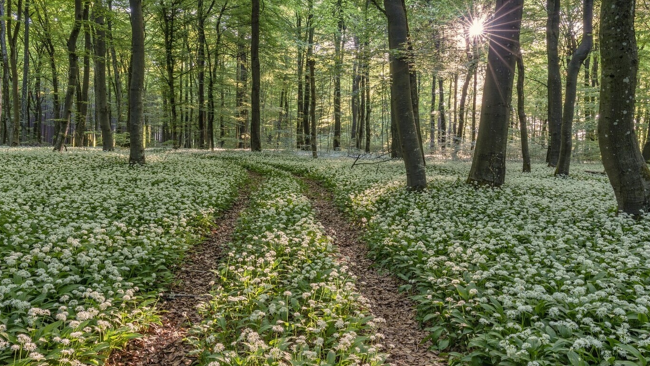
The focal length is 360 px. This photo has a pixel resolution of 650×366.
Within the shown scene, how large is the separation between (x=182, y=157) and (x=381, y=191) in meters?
13.2

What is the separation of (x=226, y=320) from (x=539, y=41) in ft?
85.8

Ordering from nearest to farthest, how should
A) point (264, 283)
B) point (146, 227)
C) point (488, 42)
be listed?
point (264, 283) < point (146, 227) < point (488, 42)

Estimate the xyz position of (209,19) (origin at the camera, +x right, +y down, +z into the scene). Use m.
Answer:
(-9.93, -13.93, 28.75)

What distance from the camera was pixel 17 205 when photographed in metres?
7.00

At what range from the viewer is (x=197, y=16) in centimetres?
2482

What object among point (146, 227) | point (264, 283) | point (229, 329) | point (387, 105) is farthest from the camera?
point (387, 105)

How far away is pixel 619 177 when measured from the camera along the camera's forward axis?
28.0 feet

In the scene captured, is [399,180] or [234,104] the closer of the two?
[399,180]

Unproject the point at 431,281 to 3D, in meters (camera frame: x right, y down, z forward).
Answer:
(1.55, 1.46, 5.58)

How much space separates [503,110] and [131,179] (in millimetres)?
12284

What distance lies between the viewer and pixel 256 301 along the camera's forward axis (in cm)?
488

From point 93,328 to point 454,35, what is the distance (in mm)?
16612

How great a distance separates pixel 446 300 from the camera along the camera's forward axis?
5083mm

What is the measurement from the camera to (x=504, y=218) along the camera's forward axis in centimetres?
860

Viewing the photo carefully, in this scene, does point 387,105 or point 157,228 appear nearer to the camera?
point 157,228

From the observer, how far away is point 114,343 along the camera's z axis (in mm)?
3847

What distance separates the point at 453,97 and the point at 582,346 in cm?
5039

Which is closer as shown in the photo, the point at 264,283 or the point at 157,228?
the point at 264,283

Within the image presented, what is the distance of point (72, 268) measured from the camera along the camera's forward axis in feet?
15.3

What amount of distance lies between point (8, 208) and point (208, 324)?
18.6 feet

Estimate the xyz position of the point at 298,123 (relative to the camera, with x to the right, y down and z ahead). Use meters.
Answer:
(-3.48, -7.24, 42.82)

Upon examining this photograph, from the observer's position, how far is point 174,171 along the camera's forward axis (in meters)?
13.8
